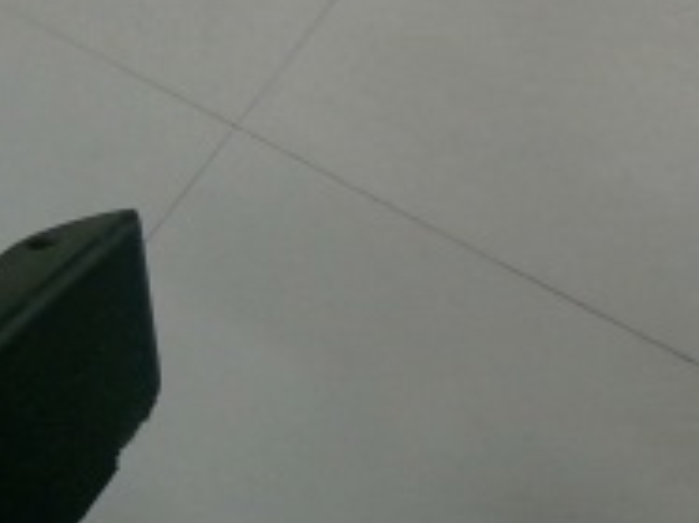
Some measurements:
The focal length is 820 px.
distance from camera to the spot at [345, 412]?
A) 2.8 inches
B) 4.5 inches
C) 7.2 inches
C
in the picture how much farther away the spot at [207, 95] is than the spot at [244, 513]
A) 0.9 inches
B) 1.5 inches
B
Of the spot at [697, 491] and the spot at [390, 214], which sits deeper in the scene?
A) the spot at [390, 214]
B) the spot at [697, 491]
A
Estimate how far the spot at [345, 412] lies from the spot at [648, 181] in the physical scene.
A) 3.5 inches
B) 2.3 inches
A
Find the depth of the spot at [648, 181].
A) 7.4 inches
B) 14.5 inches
A
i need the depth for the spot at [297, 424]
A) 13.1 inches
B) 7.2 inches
B
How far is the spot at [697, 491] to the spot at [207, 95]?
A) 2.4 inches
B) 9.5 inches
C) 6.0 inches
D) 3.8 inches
C
